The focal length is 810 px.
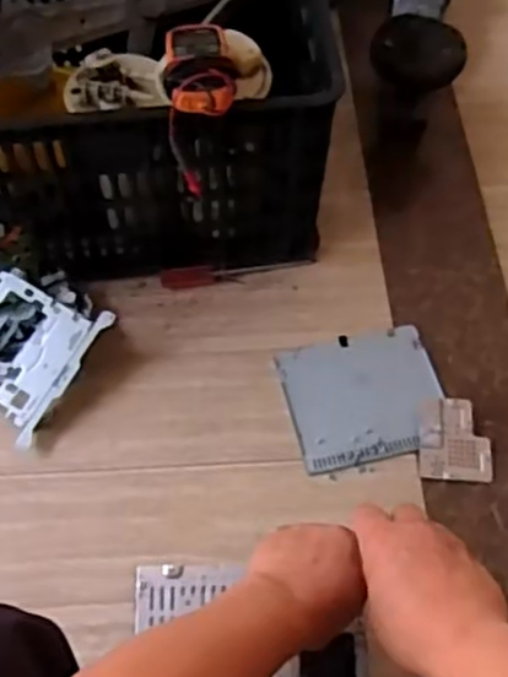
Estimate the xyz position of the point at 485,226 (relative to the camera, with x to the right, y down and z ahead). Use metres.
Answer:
(0.308, -0.150, 1.075)

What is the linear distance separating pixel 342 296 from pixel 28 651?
0.675 metres

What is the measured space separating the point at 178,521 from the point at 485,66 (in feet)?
2.776

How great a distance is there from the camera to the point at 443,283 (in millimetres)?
1030

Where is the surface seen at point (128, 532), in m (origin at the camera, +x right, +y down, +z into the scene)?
(-0.133, 0.204, 0.857)

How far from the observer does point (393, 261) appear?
104.6 cm

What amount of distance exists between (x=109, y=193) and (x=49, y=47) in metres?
0.172

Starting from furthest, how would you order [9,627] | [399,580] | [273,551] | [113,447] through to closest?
[113,447]
[273,551]
[399,580]
[9,627]

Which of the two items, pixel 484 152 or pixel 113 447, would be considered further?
pixel 484 152

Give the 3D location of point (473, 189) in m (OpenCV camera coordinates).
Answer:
(0.301, -0.206, 1.111)

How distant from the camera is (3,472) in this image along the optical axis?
0.901 meters

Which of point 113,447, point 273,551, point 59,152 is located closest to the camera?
point 273,551

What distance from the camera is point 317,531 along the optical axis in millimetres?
587

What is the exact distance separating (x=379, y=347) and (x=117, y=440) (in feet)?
1.081

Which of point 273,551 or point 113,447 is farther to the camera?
point 113,447

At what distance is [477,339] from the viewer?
98.8cm

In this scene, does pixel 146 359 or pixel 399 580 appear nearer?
pixel 399 580

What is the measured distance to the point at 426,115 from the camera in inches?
45.74

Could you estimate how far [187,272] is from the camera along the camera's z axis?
3.365 ft

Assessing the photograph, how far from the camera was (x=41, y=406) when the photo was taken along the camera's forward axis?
89.9cm

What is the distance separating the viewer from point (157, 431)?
927 mm

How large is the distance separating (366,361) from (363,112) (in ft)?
1.381

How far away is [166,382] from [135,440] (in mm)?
81
